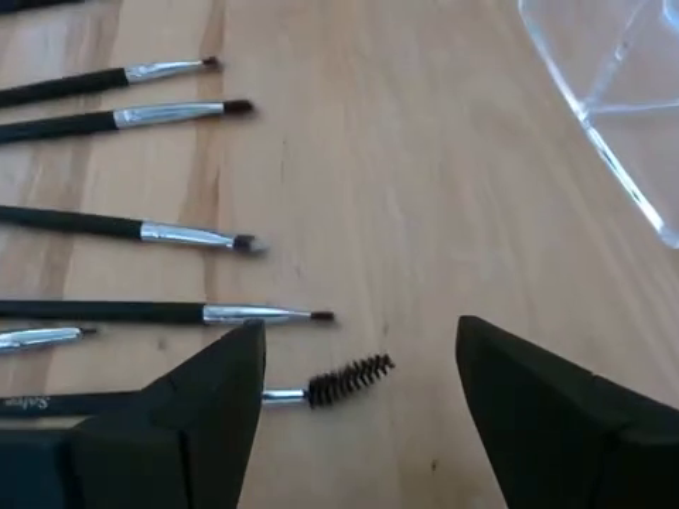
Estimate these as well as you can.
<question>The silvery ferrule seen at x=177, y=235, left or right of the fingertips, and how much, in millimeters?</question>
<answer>53 millimeters to the left or so.</answer>
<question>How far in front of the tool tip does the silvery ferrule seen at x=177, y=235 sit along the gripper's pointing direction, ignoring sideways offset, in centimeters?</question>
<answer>Something like 4.0 centimeters.</answer>
